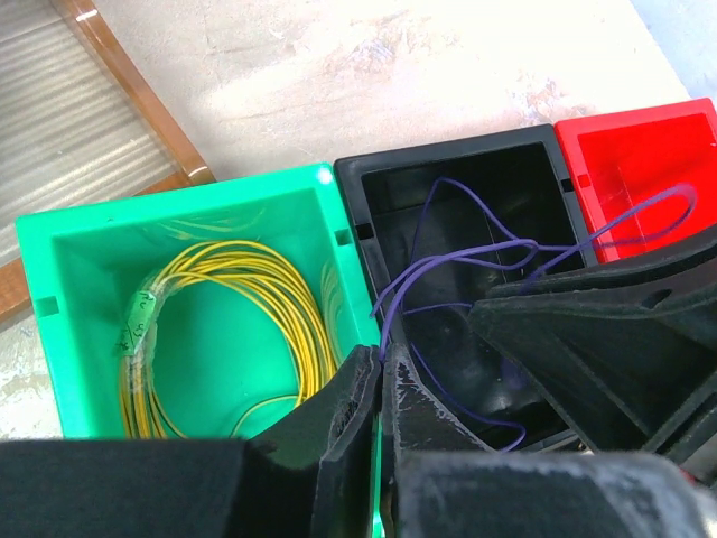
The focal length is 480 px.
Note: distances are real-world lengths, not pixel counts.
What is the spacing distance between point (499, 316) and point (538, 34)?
0.28 m

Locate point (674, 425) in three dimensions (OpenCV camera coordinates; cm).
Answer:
(9.0, 4.4, 12.7)

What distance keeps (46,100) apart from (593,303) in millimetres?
290

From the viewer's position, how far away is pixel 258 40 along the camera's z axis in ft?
1.01

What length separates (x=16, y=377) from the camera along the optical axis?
0.25 metres

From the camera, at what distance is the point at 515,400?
290mm

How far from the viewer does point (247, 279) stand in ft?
0.86

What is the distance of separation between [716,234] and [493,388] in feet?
0.59

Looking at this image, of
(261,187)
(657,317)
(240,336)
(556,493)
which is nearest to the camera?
(556,493)

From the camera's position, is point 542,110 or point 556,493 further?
point 542,110

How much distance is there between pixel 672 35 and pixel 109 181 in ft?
1.49

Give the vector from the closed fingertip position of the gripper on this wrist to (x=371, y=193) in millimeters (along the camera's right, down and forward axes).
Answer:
(-1, -64, 91)

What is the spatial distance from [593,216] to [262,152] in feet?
0.62

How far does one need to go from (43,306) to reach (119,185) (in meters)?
0.11

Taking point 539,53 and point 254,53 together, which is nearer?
point 254,53

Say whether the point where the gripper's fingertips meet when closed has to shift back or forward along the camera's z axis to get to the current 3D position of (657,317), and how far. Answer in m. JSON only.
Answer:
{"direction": "back", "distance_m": 0.024}

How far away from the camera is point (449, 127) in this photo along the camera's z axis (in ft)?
1.06

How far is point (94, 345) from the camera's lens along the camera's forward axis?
197 millimetres

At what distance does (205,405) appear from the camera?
258mm

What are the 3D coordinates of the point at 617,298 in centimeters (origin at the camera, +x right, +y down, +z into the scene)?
(7.8, 0.9, 13.7)

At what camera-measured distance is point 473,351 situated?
0.29 meters

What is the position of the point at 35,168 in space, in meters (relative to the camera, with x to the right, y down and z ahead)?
(-0.166, -0.052, 0.266)

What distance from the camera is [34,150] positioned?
0.27 m

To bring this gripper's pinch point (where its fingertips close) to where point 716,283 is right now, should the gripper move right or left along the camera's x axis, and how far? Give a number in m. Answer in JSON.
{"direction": "right", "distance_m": 0.079}

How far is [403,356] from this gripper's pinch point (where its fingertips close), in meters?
0.02

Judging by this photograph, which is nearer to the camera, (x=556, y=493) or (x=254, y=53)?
(x=556, y=493)

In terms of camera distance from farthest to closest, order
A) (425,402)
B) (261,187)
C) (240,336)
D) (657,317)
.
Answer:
(240,336)
(261,187)
(657,317)
(425,402)
